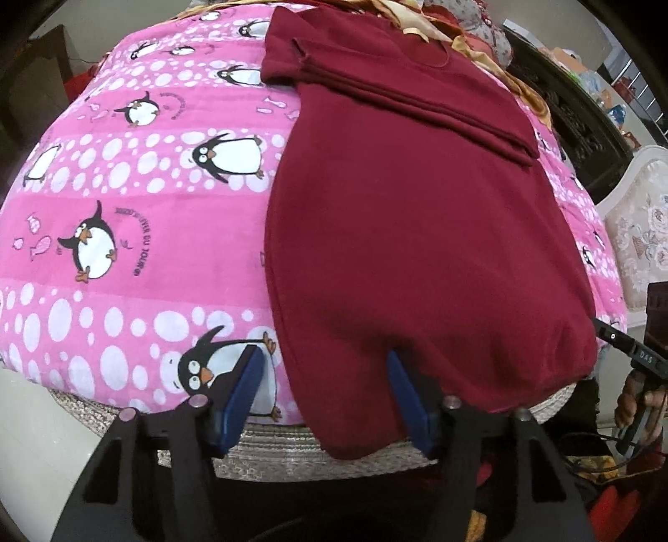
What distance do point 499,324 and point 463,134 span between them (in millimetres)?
208

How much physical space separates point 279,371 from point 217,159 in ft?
0.470

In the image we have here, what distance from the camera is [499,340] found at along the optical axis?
126 millimetres

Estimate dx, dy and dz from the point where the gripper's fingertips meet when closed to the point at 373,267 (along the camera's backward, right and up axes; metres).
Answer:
(-0.006, 0.028, 0.044)

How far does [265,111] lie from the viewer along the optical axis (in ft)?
0.578

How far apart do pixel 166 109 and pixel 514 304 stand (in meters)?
0.315

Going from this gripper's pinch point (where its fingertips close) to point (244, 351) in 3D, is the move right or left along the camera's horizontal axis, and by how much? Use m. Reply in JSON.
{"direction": "left", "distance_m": 0.034}

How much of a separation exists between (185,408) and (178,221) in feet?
0.356

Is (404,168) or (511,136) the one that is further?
(511,136)

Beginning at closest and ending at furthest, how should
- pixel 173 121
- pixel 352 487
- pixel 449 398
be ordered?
pixel 449 398
pixel 352 487
pixel 173 121

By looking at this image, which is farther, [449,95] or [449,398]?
[449,95]

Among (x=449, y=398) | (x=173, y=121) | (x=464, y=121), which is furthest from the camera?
(x=464, y=121)

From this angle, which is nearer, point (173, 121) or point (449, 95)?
point (173, 121)

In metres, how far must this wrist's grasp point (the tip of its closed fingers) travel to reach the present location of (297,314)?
0.026

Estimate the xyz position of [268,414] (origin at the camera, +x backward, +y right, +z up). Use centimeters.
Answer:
(-11.2, -2.7, -6.4)

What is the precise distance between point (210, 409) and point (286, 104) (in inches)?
9.13

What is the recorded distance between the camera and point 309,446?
11.7 cm

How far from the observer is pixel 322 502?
4.13 inches

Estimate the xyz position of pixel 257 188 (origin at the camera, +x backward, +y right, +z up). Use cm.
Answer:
(-15.0, -4.1, 6.1)

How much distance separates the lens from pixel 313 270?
12.8cm

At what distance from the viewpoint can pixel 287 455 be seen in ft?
0.370

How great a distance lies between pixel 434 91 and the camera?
0.216m

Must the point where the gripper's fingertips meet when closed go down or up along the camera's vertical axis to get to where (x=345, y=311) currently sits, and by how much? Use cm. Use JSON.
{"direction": "up", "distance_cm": 2.2}

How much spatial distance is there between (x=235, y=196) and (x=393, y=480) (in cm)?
20.1

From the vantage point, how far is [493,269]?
0.500ft

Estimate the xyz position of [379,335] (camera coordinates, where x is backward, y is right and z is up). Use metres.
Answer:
(-0.121, 0.028, -0.025)

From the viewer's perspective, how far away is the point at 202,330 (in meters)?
0.117
